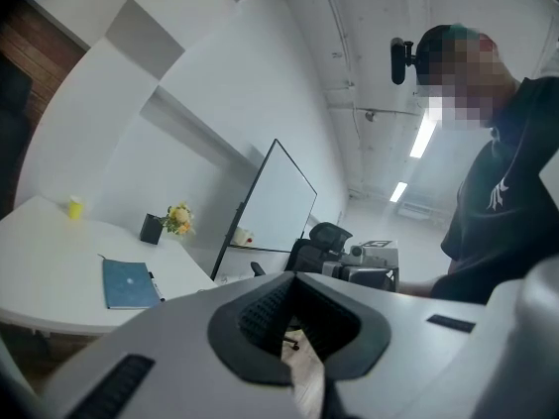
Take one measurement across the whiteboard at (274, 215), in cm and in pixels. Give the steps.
Real size ≈ 88.6 cm
Opposite edges: (262, 248), (294, 163)
Apparent size = √((294 - 262)² + (248 - 163)²) = 91 px
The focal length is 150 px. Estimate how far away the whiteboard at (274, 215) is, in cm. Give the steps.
Depth = focal length · real size / apparent size = 150 · 88.6 / 91 = 146.0 cm
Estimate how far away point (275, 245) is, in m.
1.509
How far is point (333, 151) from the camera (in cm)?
294.6
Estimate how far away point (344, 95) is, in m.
1.881
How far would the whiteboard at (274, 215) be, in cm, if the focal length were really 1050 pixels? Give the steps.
Depth = focal length · real size / apparent size = 1050 · 88.6 / 91 = 1022.3 cm
